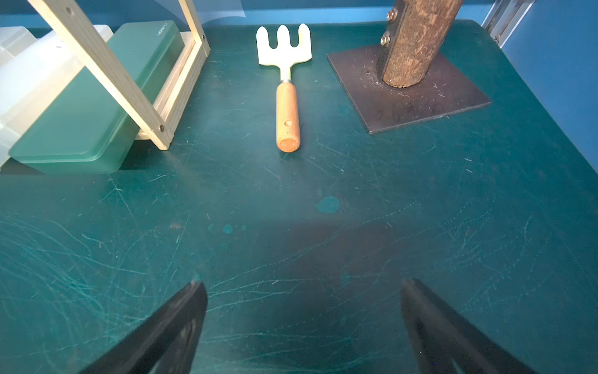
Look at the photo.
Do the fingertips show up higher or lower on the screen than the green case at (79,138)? Lower.
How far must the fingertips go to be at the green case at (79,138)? 0.215 meters.
